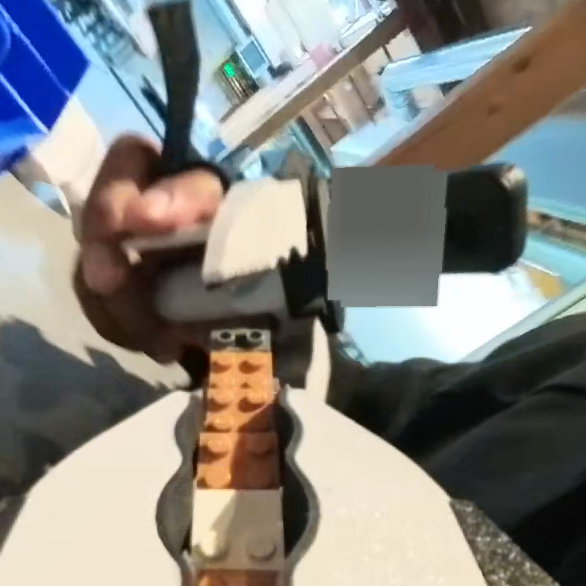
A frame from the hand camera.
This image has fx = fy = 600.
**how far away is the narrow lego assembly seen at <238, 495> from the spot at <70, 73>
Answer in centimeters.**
38.3

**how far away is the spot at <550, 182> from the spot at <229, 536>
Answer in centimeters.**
438.2

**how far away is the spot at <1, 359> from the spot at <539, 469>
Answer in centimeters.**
27.4

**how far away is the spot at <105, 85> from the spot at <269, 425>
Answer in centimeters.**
201.7

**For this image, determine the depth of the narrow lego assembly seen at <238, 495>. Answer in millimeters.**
107

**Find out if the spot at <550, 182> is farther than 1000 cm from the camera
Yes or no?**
no

